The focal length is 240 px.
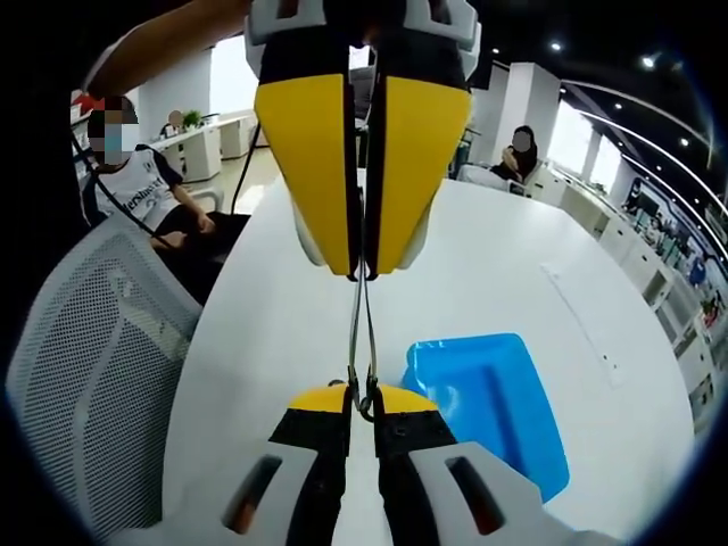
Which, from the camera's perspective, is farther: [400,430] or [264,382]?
[264,382]

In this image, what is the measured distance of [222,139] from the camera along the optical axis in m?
2.990

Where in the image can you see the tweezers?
(354, 336)

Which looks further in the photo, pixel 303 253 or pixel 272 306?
pixel 303 253

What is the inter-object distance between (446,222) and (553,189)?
313.6 centimetres

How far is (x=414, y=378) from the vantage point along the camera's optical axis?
168mm

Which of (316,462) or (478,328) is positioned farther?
(478,328)

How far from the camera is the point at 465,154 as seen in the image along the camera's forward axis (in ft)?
7.208

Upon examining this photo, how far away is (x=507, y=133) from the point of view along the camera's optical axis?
10.326 feet

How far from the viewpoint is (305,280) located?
30.1 centimetres

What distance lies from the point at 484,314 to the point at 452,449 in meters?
0.269

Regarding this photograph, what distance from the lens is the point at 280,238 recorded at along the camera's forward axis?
0.367 m

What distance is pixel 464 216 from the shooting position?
0.513 metres

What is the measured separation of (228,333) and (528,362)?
12.05 inches

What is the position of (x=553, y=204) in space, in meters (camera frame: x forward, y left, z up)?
(2.346, -2.443, 0.971)

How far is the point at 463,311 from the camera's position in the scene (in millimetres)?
291

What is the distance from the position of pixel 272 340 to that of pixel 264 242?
0.605 feet

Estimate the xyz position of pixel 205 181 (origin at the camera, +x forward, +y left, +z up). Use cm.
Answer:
(256.1, 221.0, 132.6)
